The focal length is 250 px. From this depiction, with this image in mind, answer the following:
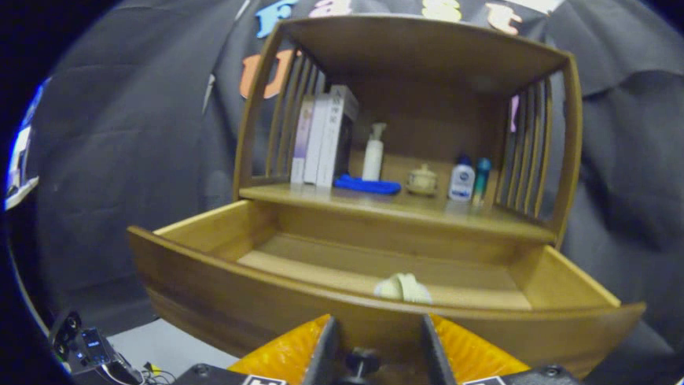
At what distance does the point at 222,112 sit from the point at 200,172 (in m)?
0.349

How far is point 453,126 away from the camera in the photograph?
638 millimetres

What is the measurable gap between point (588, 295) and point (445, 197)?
20.68 inches

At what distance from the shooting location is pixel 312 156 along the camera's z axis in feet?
1.904

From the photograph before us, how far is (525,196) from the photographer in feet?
1.418

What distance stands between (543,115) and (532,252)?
344mm

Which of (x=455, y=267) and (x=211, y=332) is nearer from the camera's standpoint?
(x=211, y=332)

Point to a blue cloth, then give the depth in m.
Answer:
(367, 184), 0.578 m

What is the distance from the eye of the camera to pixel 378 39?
0.427m

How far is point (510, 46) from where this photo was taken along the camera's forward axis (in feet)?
1.003

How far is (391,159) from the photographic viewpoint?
0.693m

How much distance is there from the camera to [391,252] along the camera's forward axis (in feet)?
1.484

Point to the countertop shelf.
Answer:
[417,210]

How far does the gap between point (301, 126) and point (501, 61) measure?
480 millimetres

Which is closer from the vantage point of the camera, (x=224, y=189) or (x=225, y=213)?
(x=225, y=213)

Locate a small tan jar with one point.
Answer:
(422, 180)

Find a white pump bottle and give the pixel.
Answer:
(373,153)

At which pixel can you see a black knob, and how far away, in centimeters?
[362,364], 11.8 centimeters

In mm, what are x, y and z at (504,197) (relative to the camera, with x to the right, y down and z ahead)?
(414, 5, 556)

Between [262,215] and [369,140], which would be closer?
[262,215]

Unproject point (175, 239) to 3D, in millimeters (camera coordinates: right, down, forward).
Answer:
(-191, 53, 235)

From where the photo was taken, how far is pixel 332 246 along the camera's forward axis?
480mm
